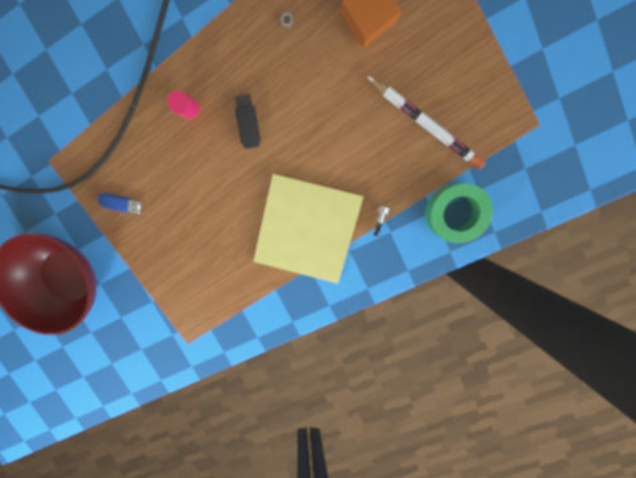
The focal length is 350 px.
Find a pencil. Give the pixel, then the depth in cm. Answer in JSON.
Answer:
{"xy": [429, 124], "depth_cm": 33.3}

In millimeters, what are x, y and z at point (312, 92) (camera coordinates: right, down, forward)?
(-7, -131, 337)

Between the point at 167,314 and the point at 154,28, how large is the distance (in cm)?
28.0

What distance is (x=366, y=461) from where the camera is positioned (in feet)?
3.686

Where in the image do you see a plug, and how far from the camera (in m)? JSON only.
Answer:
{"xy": [246, 121], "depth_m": 0.331}

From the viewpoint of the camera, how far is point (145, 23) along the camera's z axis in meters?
0.329

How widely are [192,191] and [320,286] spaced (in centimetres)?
16.2

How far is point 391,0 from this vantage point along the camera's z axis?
0.306m

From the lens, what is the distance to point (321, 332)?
1.052 m

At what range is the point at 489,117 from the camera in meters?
0.340

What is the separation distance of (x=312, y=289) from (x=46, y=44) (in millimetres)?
349

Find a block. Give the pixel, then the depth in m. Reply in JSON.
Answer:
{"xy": [370, 9], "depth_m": 0.307}

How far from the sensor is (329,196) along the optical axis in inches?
13.60

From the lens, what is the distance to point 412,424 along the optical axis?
3.604ft

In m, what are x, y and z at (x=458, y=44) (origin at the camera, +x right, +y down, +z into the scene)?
(0.118, -0.164, 0.331)

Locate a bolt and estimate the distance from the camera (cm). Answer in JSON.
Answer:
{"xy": [381, 217], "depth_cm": 34.6}

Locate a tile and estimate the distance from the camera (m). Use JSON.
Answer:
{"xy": [307, 228], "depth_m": 0.351}

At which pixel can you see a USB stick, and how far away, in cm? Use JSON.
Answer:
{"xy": [119, 203], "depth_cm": 34.8}

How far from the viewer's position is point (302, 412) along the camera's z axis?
1.098m
